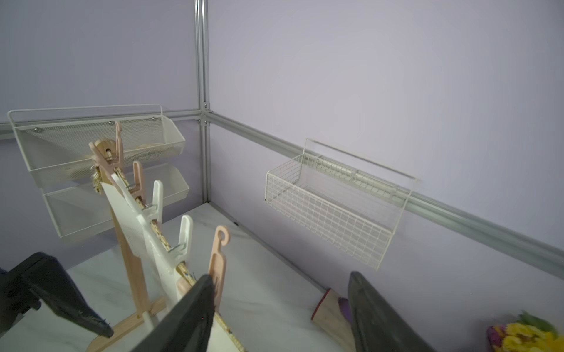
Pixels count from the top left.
| gripper advance to level with the peach clothespin at column 218, row 262 (cm) | 3.9 |
| the peach clothespin at column 218, row 262 lateral side | left |
